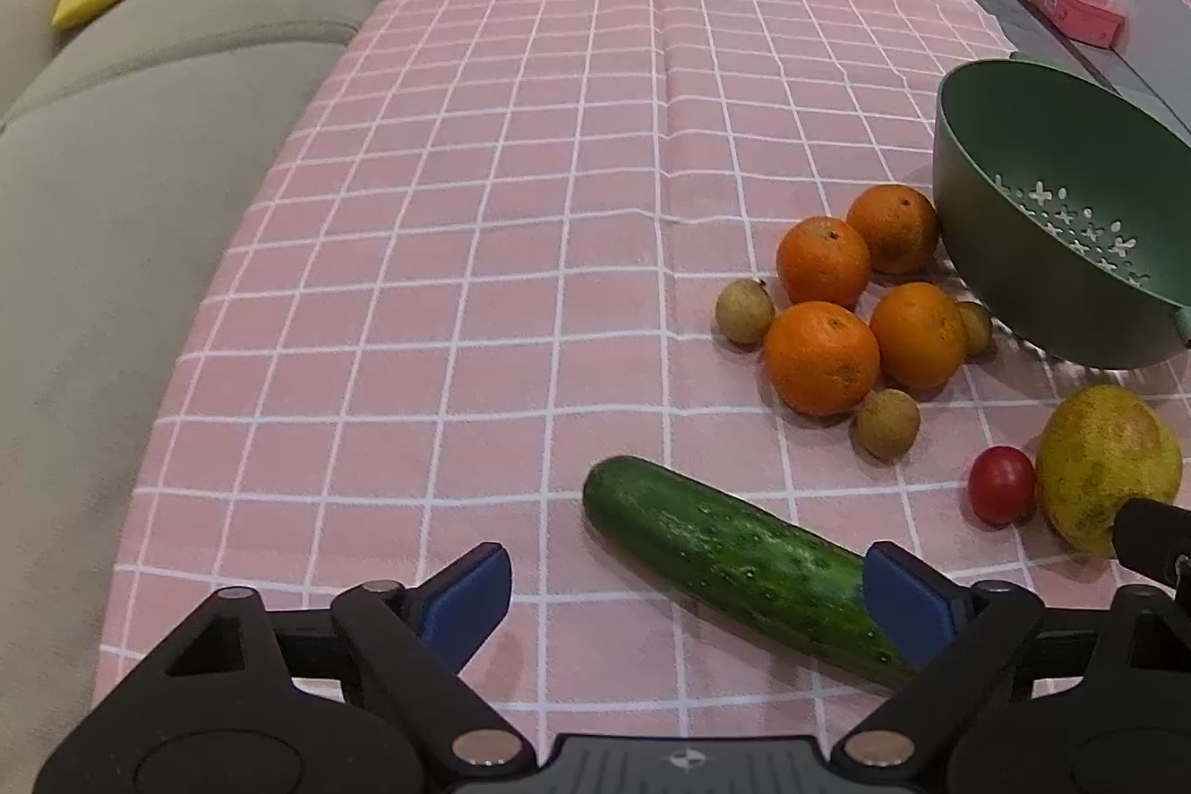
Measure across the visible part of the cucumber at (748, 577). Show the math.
Physical size ≈ 3.5 cm
Edges: (730, 616), (777, 518)
Apparent size = √((777 - 730)² + (616 - 518)²) = 109 px
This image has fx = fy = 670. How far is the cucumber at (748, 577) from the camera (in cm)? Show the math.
Distance from the camera = focal length × physical size / apparent size = 670 × 3.5 / 109 = 21.5 cm
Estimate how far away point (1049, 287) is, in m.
0.25
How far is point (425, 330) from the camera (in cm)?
28.8
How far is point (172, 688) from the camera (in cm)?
5.7
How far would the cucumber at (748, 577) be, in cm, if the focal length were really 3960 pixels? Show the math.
Distance from the camera = focal length × physical size / apparent size = 3960 × 3.5 / 109 = 127.2 cm
